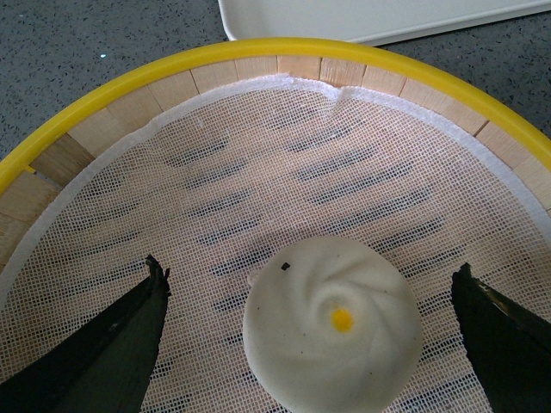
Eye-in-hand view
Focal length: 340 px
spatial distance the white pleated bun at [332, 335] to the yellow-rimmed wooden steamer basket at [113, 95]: 0.109 meters
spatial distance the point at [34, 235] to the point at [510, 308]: 0.151 meters
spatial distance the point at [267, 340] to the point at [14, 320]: 0.092 meters
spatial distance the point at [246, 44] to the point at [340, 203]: 0.070 meters
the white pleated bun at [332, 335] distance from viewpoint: 0.090 meters
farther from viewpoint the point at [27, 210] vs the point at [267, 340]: The point at [27, 210]
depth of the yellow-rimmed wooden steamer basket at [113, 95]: 0.122 meters
